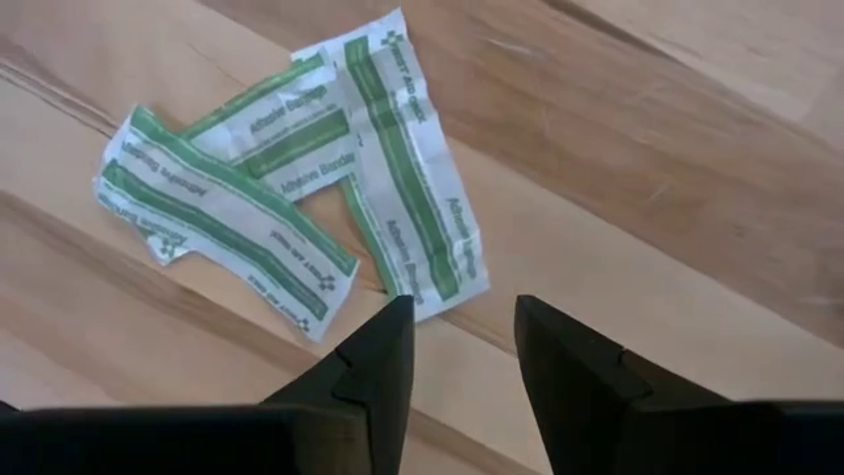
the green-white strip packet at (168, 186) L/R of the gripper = left
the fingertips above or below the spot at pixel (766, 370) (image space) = above
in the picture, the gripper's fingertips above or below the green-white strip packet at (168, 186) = below
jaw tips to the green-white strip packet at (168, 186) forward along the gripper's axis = 0.04 meters
